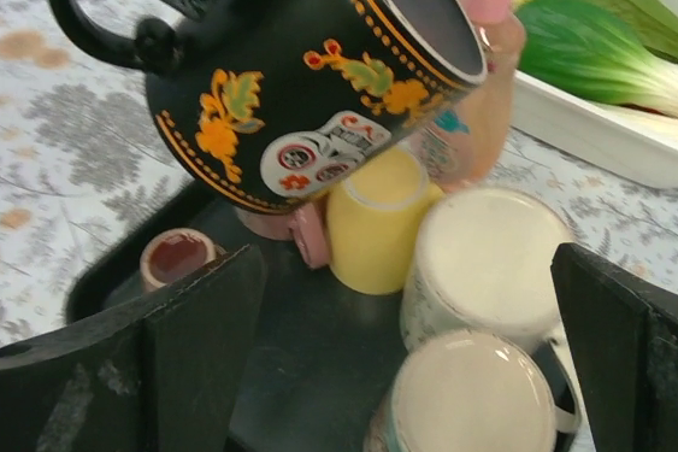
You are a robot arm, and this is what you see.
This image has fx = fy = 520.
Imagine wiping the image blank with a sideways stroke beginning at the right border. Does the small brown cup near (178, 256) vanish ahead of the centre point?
No.

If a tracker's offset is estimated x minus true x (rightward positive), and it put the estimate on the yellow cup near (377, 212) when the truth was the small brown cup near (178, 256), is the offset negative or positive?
Positive.

